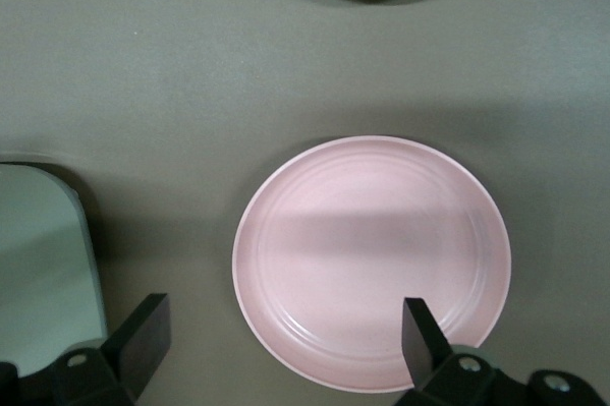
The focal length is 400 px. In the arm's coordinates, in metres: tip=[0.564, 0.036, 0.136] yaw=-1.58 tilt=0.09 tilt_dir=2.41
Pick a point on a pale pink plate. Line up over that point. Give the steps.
Pale pink plate: pixel (372, 262)
Where the gripper would land: (308, 223)
Offset right in the picture ≈ 0.048 m
Offset up in the picture ≈ -0.032 m
Picture right, in the arm's axes = (cos(yaw), sin(yaw)) = (cos(-1.58), sin(-1.58)) = (-0.009, -1.000)
Picture up, in the arm's axes = (-sin(yaw), cos(yaw)) = (1.000, -0.009)
Move = offset right × picture right + offset up × picture up = 0.048 × (-0.009, -1.000) + (-0.032) × (1.000, -0.009) = (-0.032, -0.048) m
Target = tip + move = (0.564, 0.036) + (-0.032, -0.048) = (0.532, -0.012) m
Length of the move = √((-0.032)² + (-0.048)²) = 0.058 m
Lined up before moving (within 0.02 m)? 0.058 ≥ 0.02, so no
